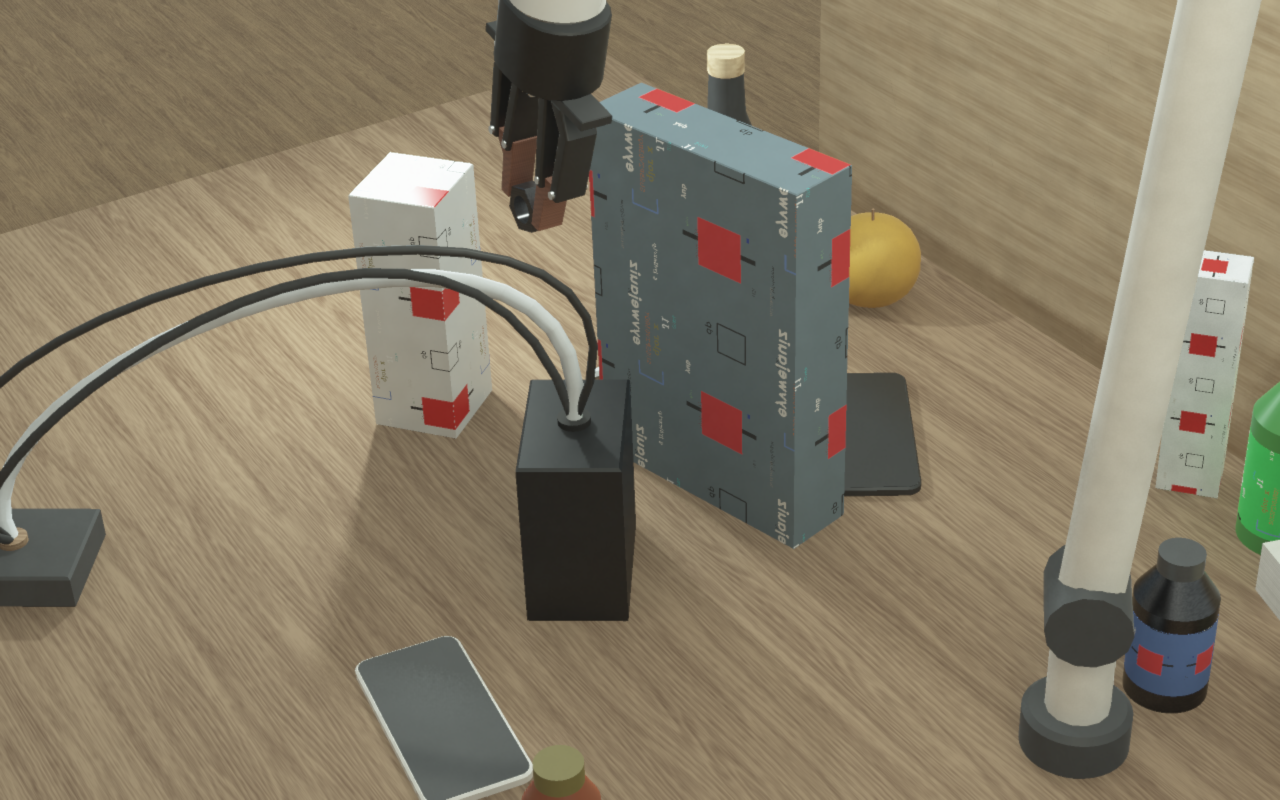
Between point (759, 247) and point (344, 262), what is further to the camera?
point (344, 262)

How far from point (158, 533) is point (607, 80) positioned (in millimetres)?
834

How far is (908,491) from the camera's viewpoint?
161.0 centimetres

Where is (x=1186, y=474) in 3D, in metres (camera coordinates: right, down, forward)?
(0.406, 0.055, 1.595)

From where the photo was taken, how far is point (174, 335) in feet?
4.501

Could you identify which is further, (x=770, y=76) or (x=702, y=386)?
(x=770, y=76)

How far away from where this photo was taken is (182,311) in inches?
73.80

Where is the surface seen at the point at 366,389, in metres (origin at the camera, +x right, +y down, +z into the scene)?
(-0.224, -0.009, 1.761)

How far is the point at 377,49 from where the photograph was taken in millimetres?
4560

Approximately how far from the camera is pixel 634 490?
1.571 m

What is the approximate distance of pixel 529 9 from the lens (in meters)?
1.109

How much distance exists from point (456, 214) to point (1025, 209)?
82.1 centimetres

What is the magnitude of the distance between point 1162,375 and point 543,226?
35.7 centimetres

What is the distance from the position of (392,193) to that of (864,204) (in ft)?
3.279

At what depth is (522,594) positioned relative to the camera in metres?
1.530

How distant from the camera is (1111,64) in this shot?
2053 millimetres

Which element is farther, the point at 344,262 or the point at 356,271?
the point at 344,262
